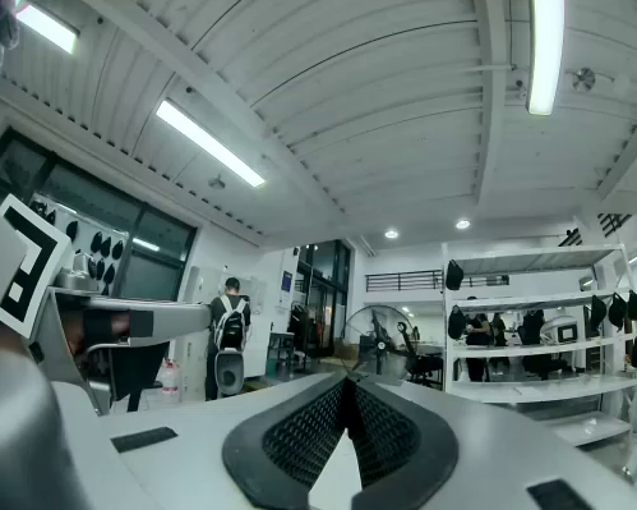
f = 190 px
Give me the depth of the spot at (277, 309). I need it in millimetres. 4011 mm
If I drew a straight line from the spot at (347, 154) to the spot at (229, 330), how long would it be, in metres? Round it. 2.30 m
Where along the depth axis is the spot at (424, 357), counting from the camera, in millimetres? 2375 mm
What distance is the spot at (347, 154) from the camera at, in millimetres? 1905 mm
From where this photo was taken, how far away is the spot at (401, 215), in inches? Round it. 98 in
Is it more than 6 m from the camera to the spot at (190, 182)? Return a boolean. false
